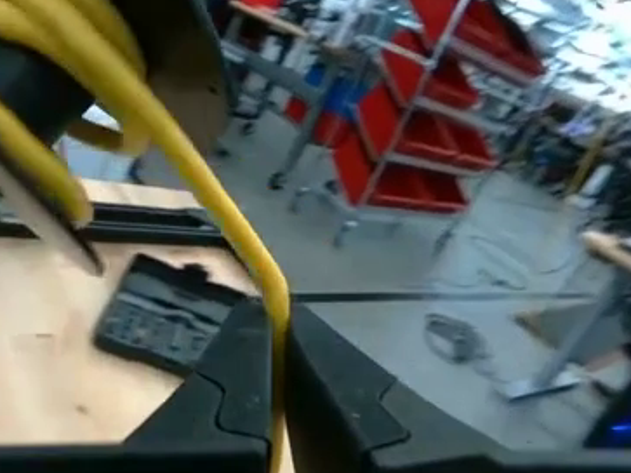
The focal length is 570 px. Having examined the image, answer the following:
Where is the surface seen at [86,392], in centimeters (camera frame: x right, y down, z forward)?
(-19.7, 13.4, 45.9)

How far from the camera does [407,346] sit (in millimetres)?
2561

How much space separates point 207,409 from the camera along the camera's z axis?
64 millimetres

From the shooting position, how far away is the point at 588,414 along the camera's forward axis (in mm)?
2741

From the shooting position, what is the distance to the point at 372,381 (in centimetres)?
7.6

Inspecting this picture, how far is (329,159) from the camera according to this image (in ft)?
11.946

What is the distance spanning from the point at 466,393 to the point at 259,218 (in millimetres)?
1388

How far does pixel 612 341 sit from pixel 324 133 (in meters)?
1.863

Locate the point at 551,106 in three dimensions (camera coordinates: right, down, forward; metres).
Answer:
(1.925, -1.077, 5.018)

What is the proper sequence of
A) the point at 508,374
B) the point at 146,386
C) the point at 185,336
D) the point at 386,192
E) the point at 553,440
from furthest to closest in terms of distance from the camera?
the point at 386,192 → the point at 508,374 → the point at 553,440 → the point at 185,336 → the point at 146,386

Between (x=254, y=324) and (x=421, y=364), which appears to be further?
(x=421, y=364)

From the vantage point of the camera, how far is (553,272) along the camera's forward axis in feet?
15.052

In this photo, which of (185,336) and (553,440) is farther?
(553,440)

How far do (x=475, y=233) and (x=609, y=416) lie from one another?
251.2 cm

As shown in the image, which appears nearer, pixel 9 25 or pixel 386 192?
pixel 9 25

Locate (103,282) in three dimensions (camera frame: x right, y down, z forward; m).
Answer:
(-0.241, 0.053, 0.611)

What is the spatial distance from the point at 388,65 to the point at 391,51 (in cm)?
7.5

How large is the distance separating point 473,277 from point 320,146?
1.289m

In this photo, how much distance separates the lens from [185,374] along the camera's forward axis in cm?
53.1

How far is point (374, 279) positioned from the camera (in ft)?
10.099

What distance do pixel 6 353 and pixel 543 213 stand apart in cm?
574.8

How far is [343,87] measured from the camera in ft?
11.452

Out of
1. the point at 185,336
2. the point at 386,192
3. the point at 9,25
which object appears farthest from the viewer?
the point at 386,192
